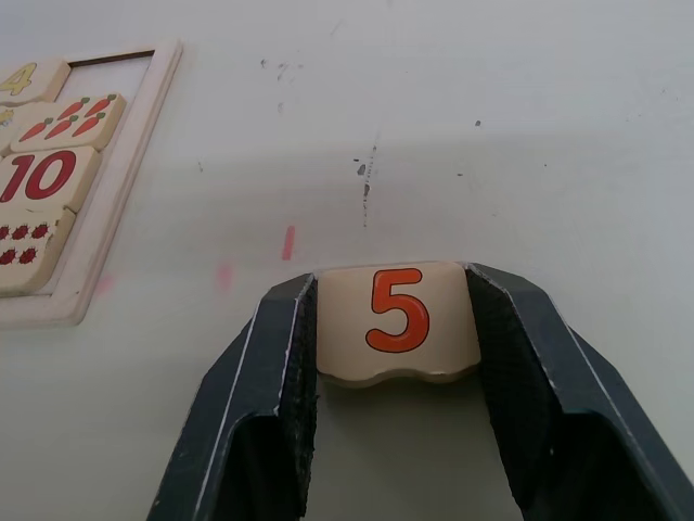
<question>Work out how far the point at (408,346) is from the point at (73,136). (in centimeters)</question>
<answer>approx. 13.7 centimeters</answer>
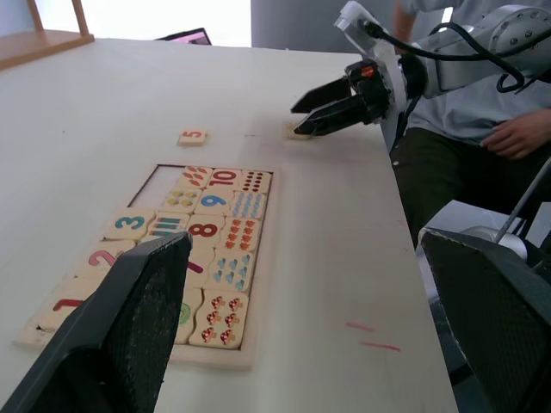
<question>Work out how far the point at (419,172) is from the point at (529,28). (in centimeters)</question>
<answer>approx. 58.7 centimeters</answer>
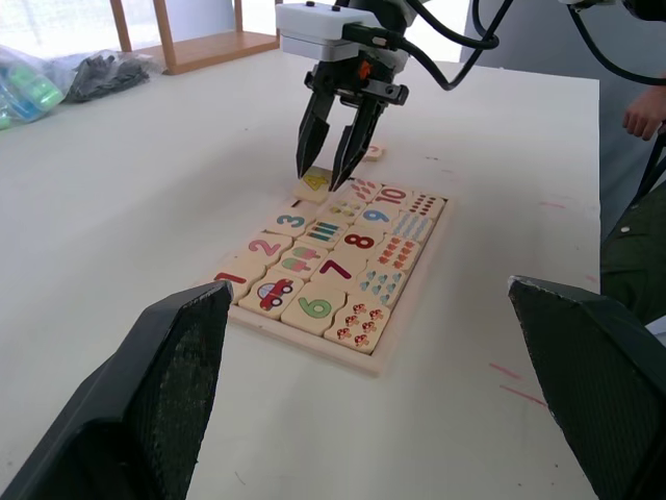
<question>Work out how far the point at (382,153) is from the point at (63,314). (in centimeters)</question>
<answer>approx. 31.6 centimeters</answer>
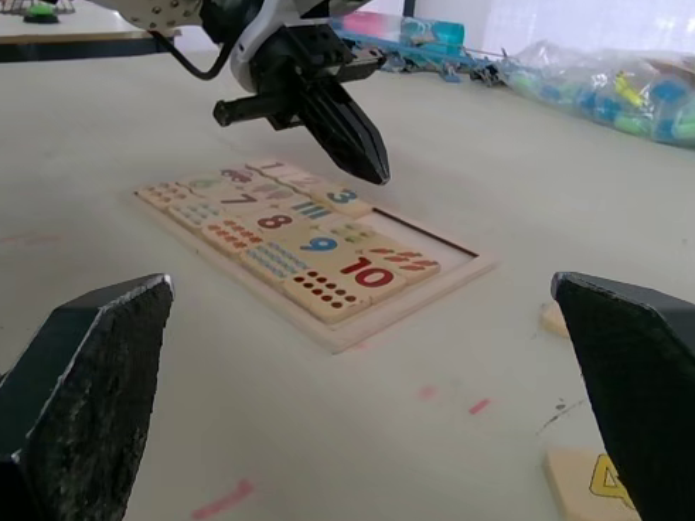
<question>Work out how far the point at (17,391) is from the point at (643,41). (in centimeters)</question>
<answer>approx. 95.0 centimeters</answer>
